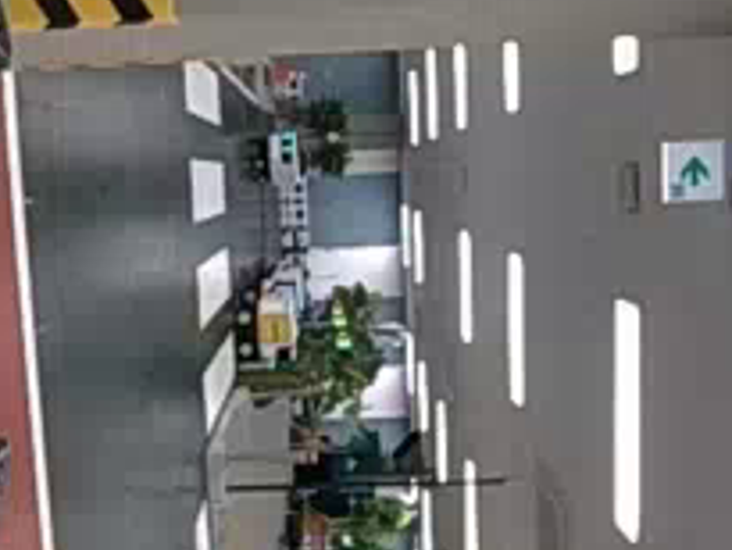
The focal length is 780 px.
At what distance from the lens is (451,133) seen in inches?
373.01

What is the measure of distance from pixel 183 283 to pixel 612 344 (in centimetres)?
325.4

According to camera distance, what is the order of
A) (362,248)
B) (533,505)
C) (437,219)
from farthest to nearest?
1. (362,248)
2. (437,219)
3. (533,505)

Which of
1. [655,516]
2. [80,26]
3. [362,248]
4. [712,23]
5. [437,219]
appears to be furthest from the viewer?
[362,248]

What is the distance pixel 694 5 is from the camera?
2.25 meters

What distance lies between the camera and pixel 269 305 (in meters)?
9.09

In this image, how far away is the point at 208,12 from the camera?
75.25 inches

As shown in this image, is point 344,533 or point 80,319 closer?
point 80,319

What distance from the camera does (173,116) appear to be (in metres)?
5.89

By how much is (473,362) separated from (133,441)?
15.626 ft

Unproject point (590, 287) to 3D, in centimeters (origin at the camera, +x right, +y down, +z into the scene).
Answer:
(134.4, 7.2, 476.4)

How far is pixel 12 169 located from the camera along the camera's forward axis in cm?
281.2

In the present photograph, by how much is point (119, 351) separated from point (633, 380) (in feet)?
8.95

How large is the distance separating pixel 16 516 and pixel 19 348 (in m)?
0.60

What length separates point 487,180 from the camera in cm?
758.4

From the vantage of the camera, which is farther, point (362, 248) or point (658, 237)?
point (362, 248)

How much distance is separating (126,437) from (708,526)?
2.90 meters

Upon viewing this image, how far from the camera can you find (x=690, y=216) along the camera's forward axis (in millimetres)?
3388

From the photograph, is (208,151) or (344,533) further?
(344,533)

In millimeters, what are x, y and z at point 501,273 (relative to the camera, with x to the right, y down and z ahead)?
(1228, -21, 7194)

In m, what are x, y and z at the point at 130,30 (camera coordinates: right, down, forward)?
(-0.638, -0.663, 2.033)

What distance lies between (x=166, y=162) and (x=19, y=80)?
2.63 metres

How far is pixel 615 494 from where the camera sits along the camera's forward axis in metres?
4.43
